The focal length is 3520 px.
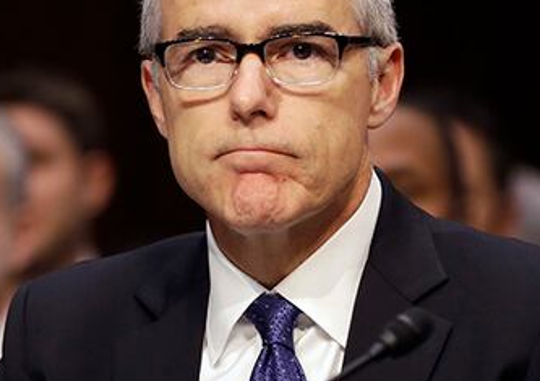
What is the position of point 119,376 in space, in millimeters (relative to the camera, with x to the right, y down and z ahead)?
(-191, 237, 4462)

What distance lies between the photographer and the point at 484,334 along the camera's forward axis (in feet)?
13.9

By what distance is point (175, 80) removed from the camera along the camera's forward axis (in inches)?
171

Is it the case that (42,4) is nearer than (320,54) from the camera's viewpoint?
No

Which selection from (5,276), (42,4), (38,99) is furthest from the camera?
(42,4)

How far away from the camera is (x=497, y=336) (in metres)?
4.21

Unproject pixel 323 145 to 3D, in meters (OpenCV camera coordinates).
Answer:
(0.06, -0.05, 4.26)

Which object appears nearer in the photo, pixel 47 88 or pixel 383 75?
pixel 383 75

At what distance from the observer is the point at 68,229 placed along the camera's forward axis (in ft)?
28.1

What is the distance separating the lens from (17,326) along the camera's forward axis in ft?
15.2

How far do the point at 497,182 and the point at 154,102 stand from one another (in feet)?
12.2

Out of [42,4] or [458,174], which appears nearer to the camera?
[458,174]

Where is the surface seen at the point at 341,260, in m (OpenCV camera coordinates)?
(0.09, 0.09, 4.46)

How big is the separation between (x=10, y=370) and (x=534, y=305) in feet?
2.41

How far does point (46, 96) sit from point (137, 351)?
4.67 meters

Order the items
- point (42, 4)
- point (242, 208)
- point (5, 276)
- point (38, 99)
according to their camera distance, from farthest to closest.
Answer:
point (42, 4) > point (38, 99) > point (5, 276) > point (242, 208)

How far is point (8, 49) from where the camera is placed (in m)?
12.4

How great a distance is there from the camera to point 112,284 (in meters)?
4.67

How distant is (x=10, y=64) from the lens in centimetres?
1240

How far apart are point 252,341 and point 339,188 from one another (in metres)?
0.26

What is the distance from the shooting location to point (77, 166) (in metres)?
8.96

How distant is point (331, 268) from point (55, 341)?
38cm

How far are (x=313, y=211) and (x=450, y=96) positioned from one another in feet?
14.7
